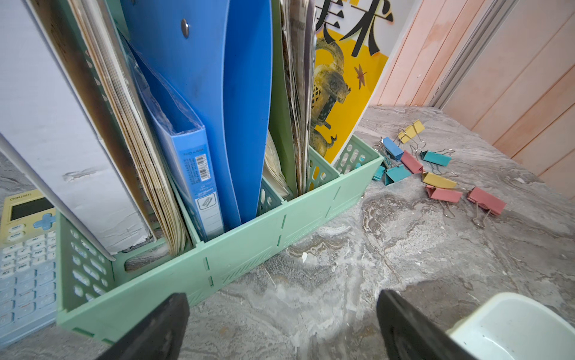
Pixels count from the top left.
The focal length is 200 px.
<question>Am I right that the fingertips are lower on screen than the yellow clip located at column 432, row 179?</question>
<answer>yes</answer>
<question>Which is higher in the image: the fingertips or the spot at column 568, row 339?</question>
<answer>the fingertips</answer>
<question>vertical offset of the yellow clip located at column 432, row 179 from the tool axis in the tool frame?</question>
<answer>7.2 cm down</answer>
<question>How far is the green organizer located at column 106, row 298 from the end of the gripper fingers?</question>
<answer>11.0 cm</answer>
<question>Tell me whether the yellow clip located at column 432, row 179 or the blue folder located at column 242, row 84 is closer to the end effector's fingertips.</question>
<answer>the blue folder</answer>
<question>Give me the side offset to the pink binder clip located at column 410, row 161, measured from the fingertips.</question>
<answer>25.9 cm to the right</answer>
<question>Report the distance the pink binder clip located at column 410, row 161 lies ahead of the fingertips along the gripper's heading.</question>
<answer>32.0 cm</answer>
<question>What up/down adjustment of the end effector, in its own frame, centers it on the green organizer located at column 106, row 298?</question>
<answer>2.4 cm down</answer>
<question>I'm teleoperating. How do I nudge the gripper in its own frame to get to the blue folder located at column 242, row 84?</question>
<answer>2.5 cm to the left / 8.3 cm up / 7.8 cm forward</answer>
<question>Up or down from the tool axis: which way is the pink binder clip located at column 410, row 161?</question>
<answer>down</answer>
